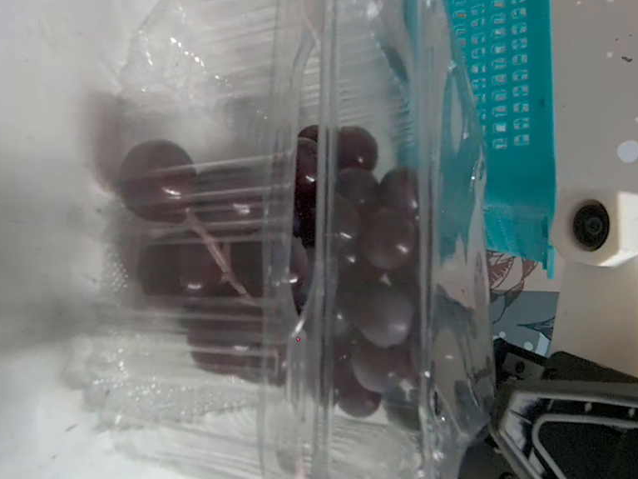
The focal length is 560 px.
point (56, 2) camera depth = 5 in
measured distance point (107, 167) to point (104, 56) = 1 in
point (56, 2) distance from point (109, 373) = 3 in
depth at point (104, 56) = 5 in
